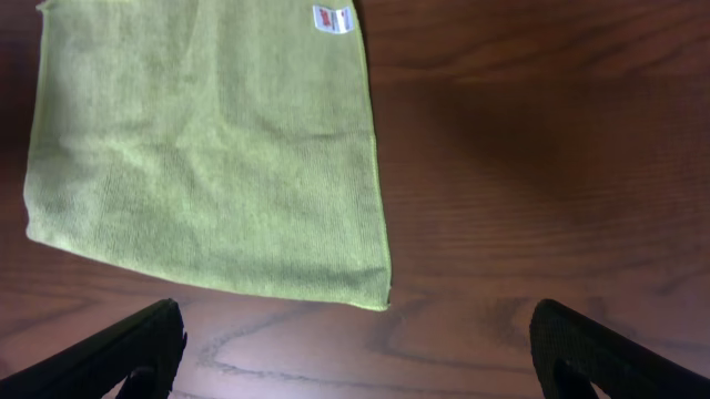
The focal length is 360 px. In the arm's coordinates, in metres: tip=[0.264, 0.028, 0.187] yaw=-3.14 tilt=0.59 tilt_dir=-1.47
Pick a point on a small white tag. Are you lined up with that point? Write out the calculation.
Small white tag: pixel (334, 20)
Where the gripper would land: (367, 281)
Gap right in the image ~ -0.030 m
Gap up in the image ~ 0.227 m
Image right, in the arm's axes = (cos(yaw), sin(yaw)) = (cos(-3.14), sin(-3.14)) = (-1.000, -0.002)
Image up, in the arm's axes = (-sin(yaw), cos(yaw)) = (0.002, -1.000)
Move = gap right * image right + gap up * image up = -0.030 * (-1.000, -0.002) + 0.227 * (0.002, -1.000) = (0.030, -0.227) m
Goal = tip + move = (0.264, 0.028) + (0.030, -0.227) = (0.294, -0.199) m
Length of the move = sqrt(0.030**2 + (-0.227)**2) = 0.229 m
Lined up (within 0.02 m)? 0.229 >= 0.02, so no
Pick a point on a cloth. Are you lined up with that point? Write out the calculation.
Cloth: pixel (201, 183)
Where the gripper would land: (367, 281)
Gap right in the image ~ -0.143 m
Gap up in the image ~ 0.080 m
Image right, in the arm's axes = (cos(yaw), sin(yaw)) = (cos(-3.14), sin(-3.14)) = (-1.000, -0.002)
Image up, in the arm's axes = (-sin(yaw), cos(yaw)) = (0.002, -1.000)
Move = gap right * image right + gap up * image up = -0.143 * (-1.000, -0.002) + 0.080 * (0.002, -1.000) = (0.143, -0.080) m
Goal = tip + move = (0.264, 0.028) + (0.143, -0.080) = (0.407, -0.052) m
Length of the move = sqrt(0.143**2 + (-0.080)**2) = 0.164 m
Lined up (within 0.02 m)? 0.164 >= 0.02, so no
